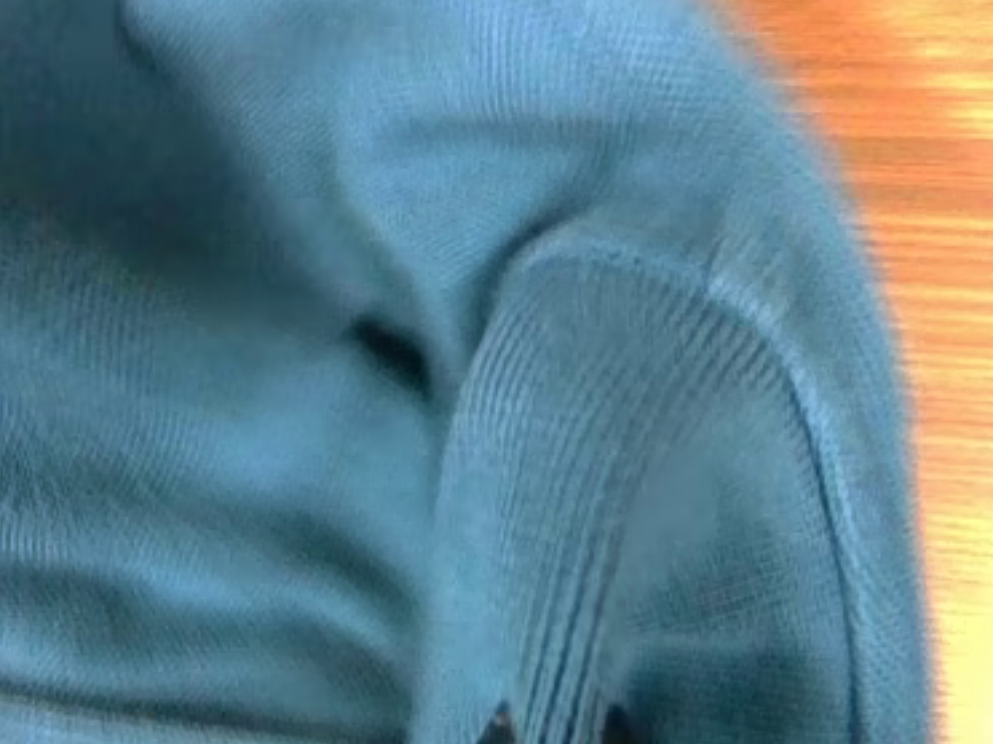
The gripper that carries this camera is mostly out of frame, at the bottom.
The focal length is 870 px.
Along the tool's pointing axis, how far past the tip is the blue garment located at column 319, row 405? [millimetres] around 79 mm
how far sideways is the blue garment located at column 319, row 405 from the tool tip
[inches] 1.9 in to the left
